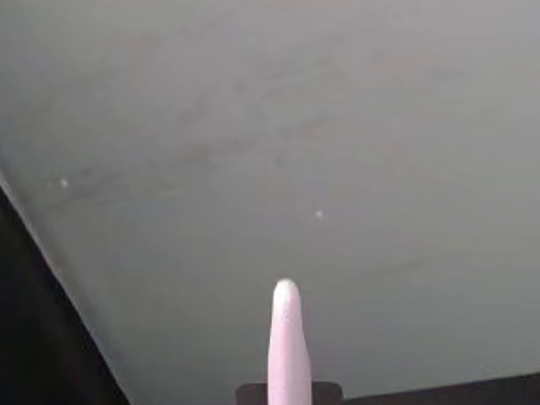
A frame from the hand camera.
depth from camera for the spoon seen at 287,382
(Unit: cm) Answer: I'd say 15.2cm.
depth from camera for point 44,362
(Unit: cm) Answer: I'd say 98.0cm.
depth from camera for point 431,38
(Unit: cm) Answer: I'd say 68.9cm.
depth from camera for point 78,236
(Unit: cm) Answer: I'd say 96.9cm.
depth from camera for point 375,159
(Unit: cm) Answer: I'd say 76.3cm.
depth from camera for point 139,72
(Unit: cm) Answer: I'd say 82.2cm.
